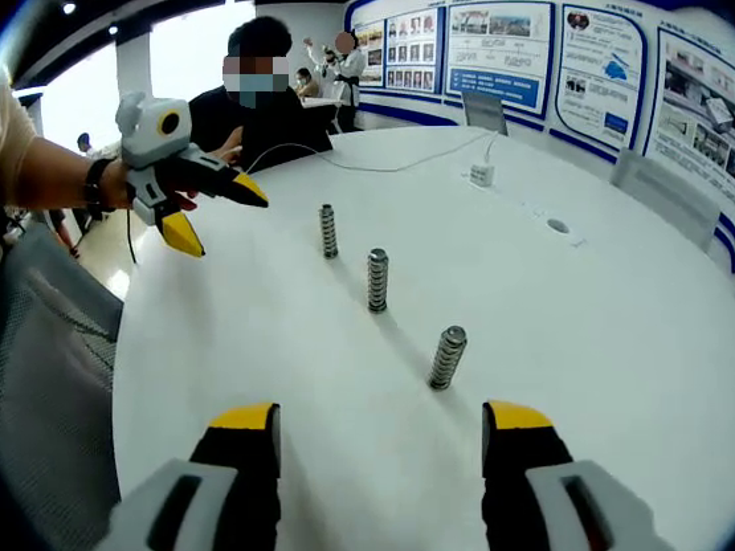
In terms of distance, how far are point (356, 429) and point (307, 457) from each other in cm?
3.7

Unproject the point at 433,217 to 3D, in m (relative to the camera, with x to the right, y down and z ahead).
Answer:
(0.089, -0.078, 0.364)

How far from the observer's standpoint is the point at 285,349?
8.13 inches

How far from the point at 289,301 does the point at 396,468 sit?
0.550 feet

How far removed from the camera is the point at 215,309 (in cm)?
23.9

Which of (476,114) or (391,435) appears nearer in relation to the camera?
(391,435)

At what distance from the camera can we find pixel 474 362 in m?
0.193

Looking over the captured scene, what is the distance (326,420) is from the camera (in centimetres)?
16.2

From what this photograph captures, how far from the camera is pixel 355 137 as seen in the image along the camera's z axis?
76.1 cm

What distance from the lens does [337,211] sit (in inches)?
14.92

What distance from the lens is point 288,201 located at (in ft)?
1.352

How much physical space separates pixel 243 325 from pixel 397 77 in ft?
12.001

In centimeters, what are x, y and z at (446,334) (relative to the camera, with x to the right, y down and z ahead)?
(4.3, 3.2, 14.6)

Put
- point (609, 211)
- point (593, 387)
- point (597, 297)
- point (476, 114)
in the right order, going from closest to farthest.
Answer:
point (593, 387), point (597, 297), point (609, 211), point (476, 114)

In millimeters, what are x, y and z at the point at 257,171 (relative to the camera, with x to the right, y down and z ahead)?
(-243, -227, 548)

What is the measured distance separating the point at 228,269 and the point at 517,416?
0.975 ft

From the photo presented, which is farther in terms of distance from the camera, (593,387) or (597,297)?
(597,297)

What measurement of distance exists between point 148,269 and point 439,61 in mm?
3094

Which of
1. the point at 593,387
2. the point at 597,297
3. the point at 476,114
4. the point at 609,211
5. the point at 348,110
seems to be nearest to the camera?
the point at 593,387

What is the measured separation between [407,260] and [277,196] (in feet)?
0.863

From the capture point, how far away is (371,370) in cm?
19.2

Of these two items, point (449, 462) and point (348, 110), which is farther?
point (348, 110)

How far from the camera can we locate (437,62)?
2.224 m
